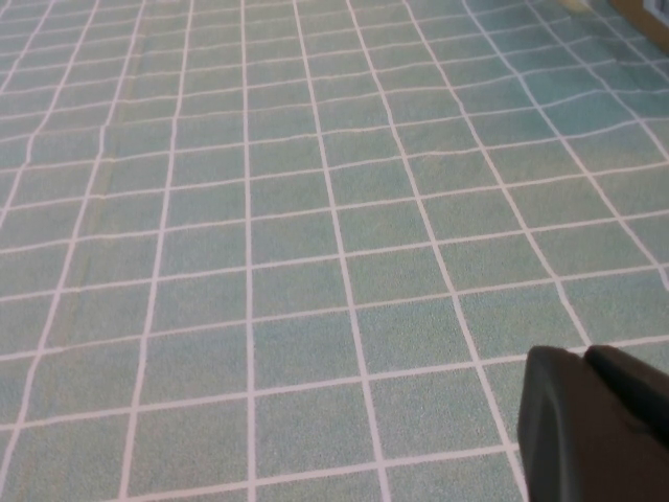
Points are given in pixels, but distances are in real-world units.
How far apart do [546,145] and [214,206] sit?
199 mm

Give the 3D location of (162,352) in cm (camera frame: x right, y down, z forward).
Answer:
(-7.6, 4.2, 28.6)

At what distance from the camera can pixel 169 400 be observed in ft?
0.88

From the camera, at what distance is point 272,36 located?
21.03 inches

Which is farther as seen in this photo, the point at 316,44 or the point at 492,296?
the point at 316,44

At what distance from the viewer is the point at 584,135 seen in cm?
38.2

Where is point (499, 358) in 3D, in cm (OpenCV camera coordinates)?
(7.1, 4.2, 26.6)

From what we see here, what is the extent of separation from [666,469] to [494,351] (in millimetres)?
203

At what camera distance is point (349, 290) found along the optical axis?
12.00 inches

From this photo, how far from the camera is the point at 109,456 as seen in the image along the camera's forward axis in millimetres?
250

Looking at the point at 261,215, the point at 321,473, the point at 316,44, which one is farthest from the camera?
the point at 316,44

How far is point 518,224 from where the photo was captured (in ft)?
1.08

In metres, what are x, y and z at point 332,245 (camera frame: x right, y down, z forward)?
(0.001, -0.007, 0.330)

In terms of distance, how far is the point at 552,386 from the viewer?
94 mm

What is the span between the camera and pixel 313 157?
1.292ft

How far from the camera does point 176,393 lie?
0.27 metres

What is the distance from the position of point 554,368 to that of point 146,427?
20.0 cm

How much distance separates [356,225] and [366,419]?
0.12m

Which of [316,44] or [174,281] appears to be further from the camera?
[316,44]

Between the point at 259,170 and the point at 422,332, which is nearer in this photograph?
the point at 422,332

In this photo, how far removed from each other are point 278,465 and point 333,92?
29.2 cm

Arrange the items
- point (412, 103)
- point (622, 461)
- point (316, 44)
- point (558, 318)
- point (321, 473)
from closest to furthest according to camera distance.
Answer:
point (622, 461) → point (321, 473) → point (558, 318) → point (412, 103) → point (316, 44)

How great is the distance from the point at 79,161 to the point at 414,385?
10.86 inches
